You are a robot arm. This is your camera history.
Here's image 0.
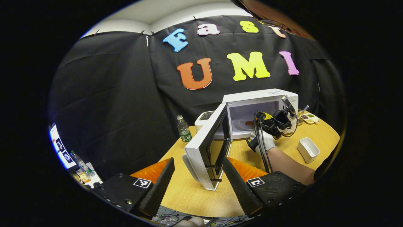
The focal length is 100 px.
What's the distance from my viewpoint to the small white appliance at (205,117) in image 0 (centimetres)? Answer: 57.2
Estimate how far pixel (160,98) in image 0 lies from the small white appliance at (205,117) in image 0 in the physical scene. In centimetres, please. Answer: 51.4
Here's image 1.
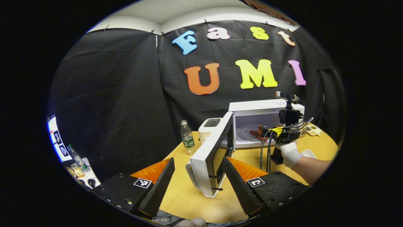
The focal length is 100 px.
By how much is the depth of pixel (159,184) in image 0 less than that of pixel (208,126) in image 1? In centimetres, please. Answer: 45.3
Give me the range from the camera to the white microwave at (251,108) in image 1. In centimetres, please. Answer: 40.4
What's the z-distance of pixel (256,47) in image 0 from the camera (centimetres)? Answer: 60.6
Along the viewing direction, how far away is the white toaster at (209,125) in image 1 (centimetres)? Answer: 53.3
